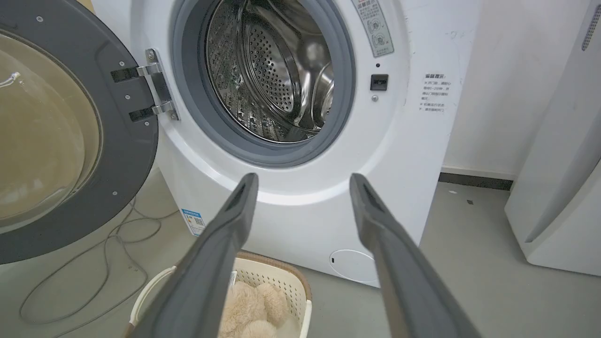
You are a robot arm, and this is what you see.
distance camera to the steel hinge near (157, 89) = 44.9 cm
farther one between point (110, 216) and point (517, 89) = point (517, 89)
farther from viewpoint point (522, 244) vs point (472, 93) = point (472, 93)
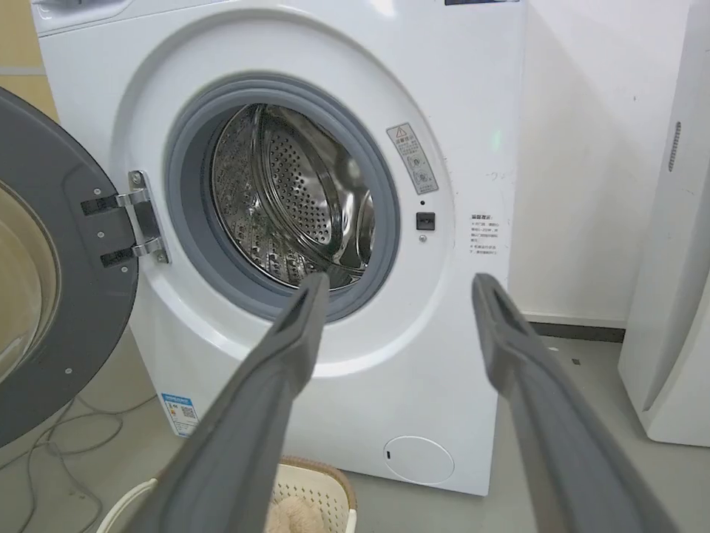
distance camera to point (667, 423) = 58.8 cm
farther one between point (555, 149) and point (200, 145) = point (555, 149)
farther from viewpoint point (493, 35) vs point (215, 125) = point (215, 125)
